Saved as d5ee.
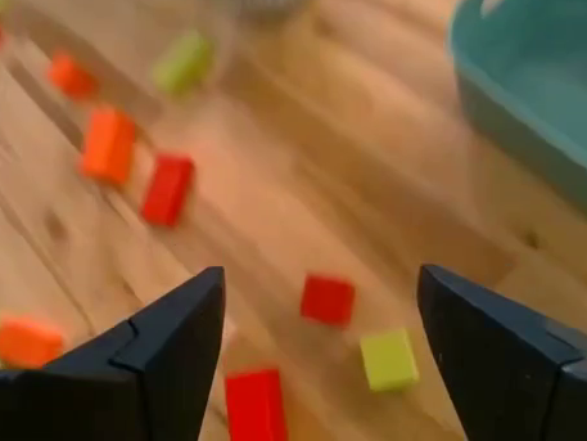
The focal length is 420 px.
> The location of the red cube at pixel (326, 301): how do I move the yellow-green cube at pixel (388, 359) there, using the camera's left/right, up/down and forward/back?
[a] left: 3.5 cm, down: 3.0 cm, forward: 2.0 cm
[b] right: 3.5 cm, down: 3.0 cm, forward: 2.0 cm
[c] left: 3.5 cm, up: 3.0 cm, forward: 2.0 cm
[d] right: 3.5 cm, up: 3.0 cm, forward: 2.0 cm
[c]
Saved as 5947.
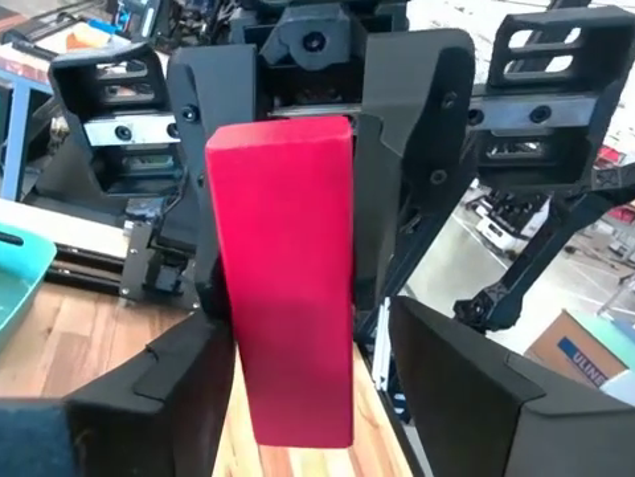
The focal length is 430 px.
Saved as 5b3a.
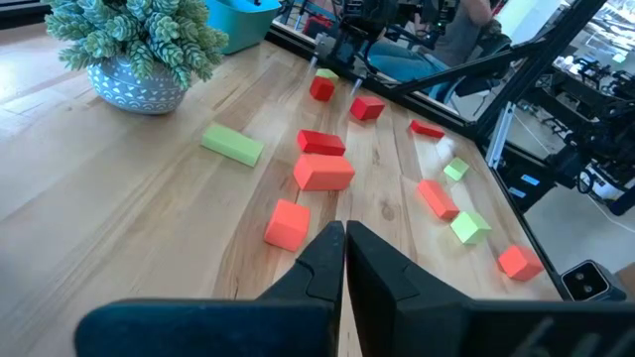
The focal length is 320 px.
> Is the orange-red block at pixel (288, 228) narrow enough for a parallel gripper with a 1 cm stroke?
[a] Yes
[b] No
[b]
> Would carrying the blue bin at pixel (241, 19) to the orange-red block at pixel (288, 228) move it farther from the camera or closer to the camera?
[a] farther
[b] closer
[b]
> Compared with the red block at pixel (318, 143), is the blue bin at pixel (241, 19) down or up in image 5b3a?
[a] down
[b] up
[b]
